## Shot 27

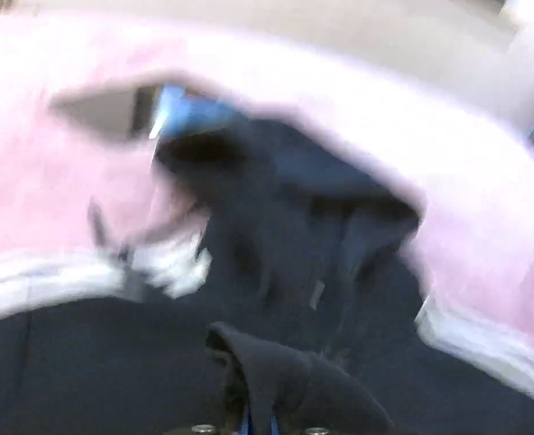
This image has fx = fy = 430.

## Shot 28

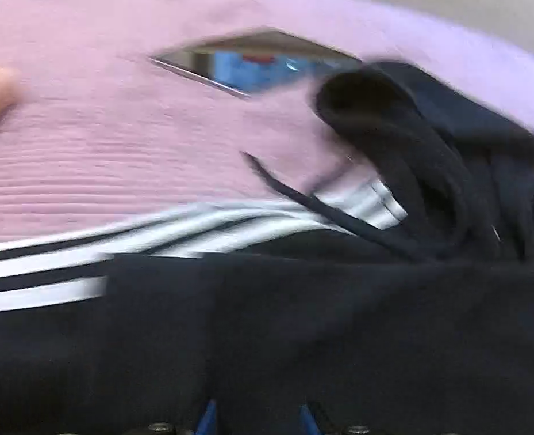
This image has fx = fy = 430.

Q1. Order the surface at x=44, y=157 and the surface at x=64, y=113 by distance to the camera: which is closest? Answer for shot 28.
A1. the surface at x=44, y=157

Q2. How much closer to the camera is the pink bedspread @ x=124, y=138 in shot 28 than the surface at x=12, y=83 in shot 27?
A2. 17.4 centimeters

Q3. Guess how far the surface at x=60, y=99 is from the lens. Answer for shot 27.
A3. approx. 47.2 centimeters

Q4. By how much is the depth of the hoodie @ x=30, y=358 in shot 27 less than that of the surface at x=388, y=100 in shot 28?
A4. 15.6 centimeters

